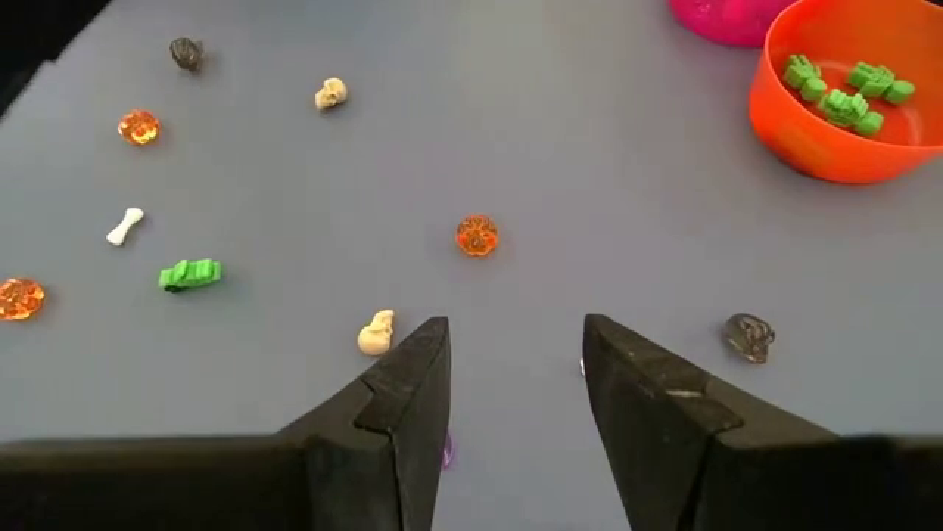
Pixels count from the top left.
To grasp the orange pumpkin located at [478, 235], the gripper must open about 24mm.
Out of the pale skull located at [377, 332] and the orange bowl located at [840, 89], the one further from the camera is the orange bowl.
